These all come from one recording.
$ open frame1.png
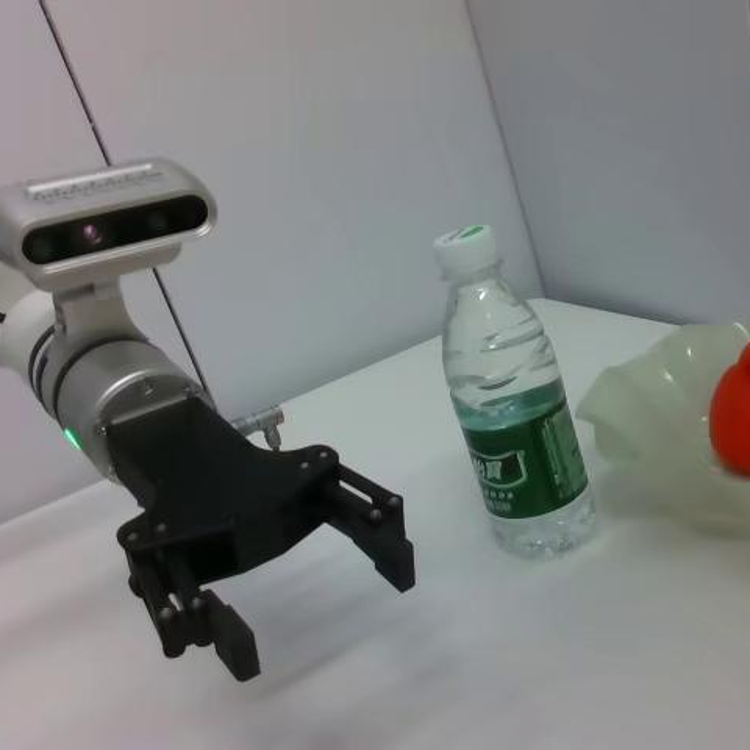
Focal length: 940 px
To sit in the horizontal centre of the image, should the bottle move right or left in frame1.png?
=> left
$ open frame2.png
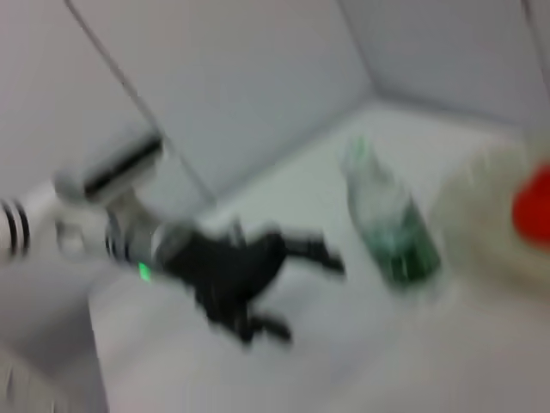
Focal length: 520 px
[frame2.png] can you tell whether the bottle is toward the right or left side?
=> right
